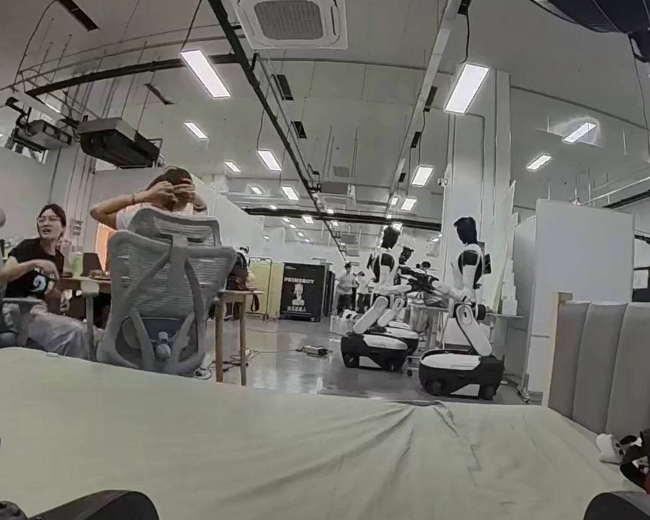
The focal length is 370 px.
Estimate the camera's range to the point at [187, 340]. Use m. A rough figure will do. 1.5 meters
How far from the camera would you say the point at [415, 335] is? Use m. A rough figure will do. 4.2 meters
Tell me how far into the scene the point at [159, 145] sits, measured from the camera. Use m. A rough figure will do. 7.3 meters
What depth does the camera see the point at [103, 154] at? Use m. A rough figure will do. 6.6 meters
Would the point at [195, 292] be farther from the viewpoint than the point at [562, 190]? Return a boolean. false
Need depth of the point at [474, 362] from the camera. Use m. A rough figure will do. 2.8 meters
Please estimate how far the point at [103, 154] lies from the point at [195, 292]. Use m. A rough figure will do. 6.8 meters
